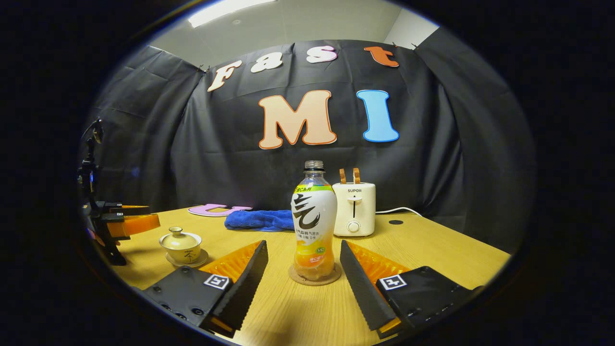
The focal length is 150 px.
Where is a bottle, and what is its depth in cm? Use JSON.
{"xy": [313, 226], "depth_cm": 19.5}
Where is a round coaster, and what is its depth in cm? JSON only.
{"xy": [314, 279], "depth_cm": 19.9}
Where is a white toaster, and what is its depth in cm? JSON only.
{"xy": [354, 209], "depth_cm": 41.4}
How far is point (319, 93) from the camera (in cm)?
67.4
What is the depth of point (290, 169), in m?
0.727
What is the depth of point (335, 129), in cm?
68.0
